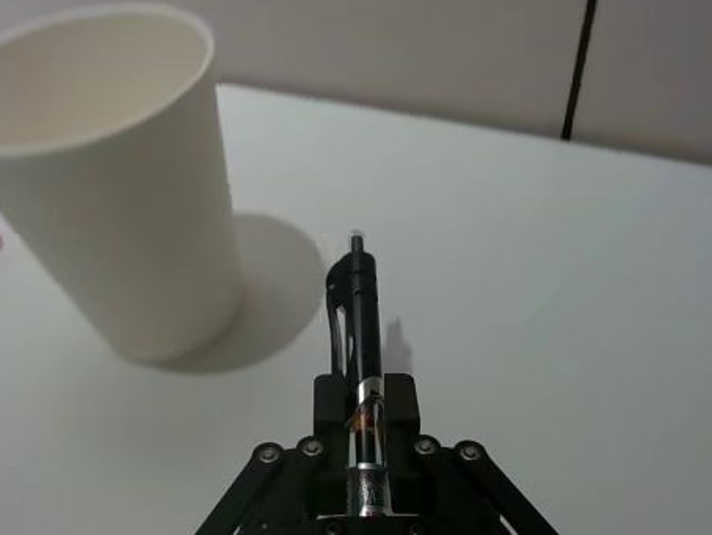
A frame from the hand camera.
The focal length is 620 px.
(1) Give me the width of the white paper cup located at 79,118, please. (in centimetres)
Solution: 8.0 cm
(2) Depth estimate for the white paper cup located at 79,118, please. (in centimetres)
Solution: 23.1 cm
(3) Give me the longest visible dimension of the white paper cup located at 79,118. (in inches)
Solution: 4.8 in
